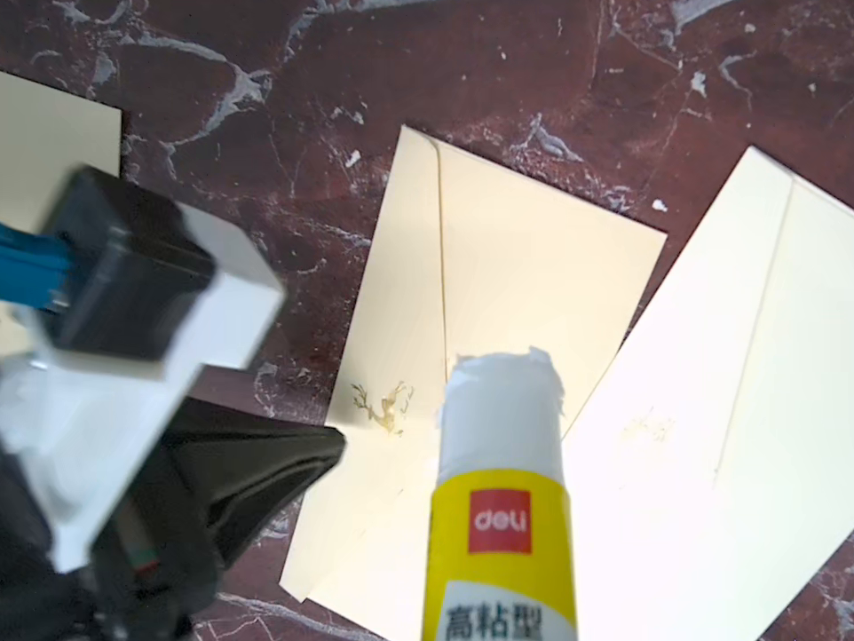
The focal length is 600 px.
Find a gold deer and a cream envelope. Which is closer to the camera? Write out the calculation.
Gold deer: at (387, 411), depth ≈ 27.2 cm
Cream envelope: at (500, 266), depth ≈ 24.3 cm
Comparison: 24.3 < 27.2
Answer: cream envelope
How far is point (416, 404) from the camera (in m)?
0.267
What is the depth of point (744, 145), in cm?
21.2
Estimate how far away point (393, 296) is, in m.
0.257
